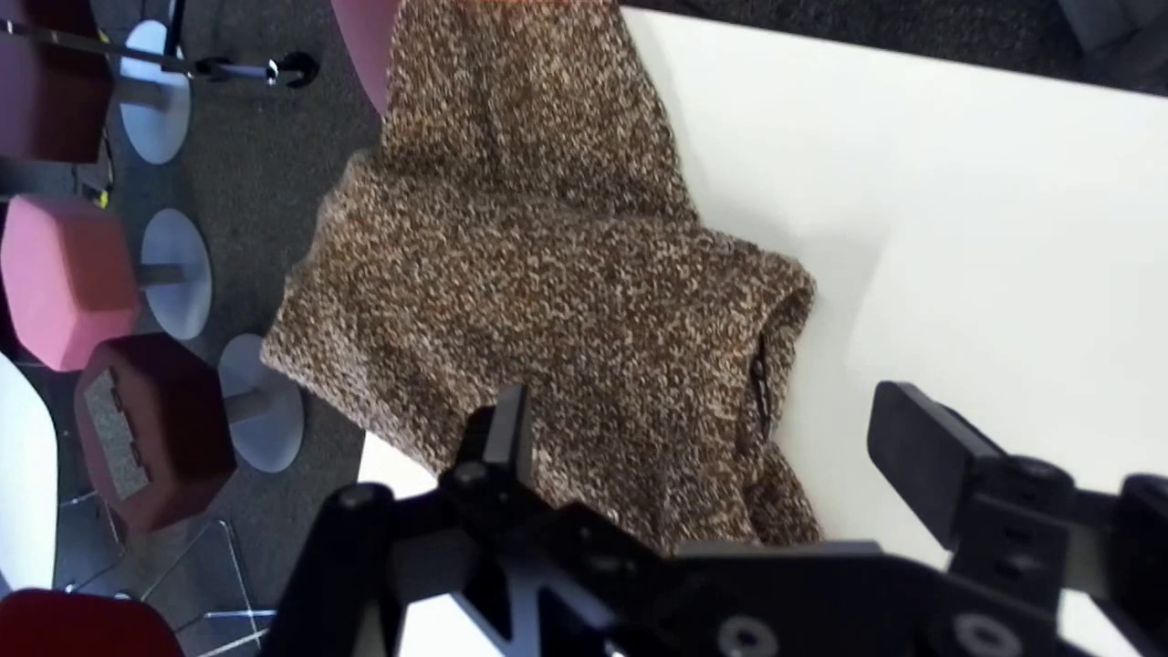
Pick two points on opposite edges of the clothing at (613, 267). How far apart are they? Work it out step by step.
Actual size ~ 31.3 cm
Edge pixels: (343, 175), (799, 331)
Size in pixels = sqrt((799 - 343)**2 + (331 - 175)**2) = 482 px
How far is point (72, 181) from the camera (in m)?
2.493
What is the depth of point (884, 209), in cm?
33.1
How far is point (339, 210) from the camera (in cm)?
42.6
